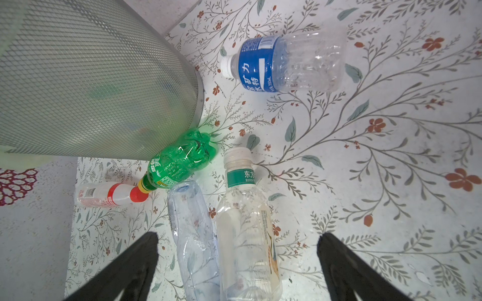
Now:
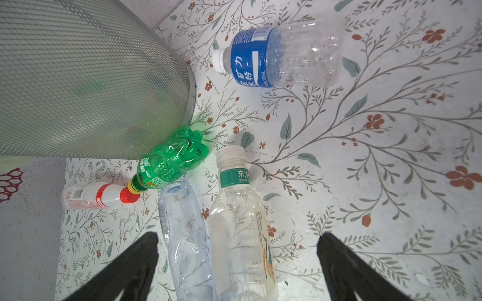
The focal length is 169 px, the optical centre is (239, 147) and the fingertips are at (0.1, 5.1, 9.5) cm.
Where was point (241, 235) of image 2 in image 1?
[247, 233]
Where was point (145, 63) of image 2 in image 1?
[158, 69]
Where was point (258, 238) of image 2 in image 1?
[263, 236]
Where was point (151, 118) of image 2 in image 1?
[162, 120]
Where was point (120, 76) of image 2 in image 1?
[135, 82]
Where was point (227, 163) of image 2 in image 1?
[234, 163]
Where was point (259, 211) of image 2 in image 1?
[265, 209]
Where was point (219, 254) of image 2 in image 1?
[226, 252]
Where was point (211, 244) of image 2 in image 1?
[217, 242]
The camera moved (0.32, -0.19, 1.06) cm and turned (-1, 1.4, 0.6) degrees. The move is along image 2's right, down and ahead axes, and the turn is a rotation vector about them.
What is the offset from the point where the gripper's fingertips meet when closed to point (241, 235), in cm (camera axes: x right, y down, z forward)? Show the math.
Same point in image 1: (247, 233)
Lens distortion: small
Corrected for the turn = (247, 233) rotated by (1, -1.4, -0.6) degrees = (244, 229)
Parallax in y = 229 - 235 = -6 px, too small to triangulate
Estimated depth ≈ 17.6 cm
Right of the camera ≈ 0.3 cm
Down from the camera ≈ 8.5 cm
Offset = (right, down, depth) - fingertips = (0.3, 8.5, 17.6) - (0.1, 5.1, 9.5) = (0.2, 3.4, 8.1) cm
Would the fingertips close on that exact spot? no
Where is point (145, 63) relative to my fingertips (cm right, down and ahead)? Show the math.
Same point in image 1: (158, 69)
Lens distortion: small
Corrected for the turn = (158, 69) rotated by (1, -1.4, -0.6) degrees = (151, 65)
Parallax in x = 151 - 145 = 6 px, too small to triangulate
Estimated depth ≈ 22.6 cm
Right of the camera ≈ -12.6 cm
Down from the camera ≈ -10.6 cm
Offset = (right, down, depth) - fingertips = (-12.6, -10.6, 22.6) - (0.1, 5.1, 9.5) = (-12.7, -15.7, 13.1) cm
Would the fingertips close on that exact spot? no
